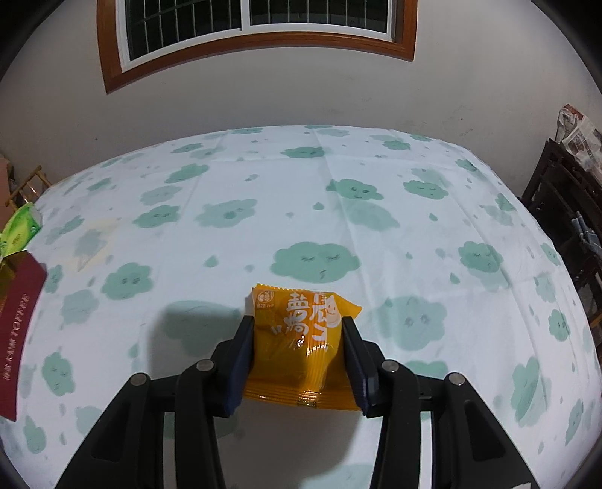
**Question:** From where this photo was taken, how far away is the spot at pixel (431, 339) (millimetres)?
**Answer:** It's roughly 144 mm from the lens.

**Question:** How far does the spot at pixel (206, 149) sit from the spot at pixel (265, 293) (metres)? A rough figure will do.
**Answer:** Just about 0.34 m.

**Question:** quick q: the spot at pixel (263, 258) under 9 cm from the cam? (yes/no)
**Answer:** no

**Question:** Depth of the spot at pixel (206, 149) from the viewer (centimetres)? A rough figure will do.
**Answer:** 35 cm or so.

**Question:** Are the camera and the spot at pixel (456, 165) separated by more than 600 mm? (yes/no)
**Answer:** no

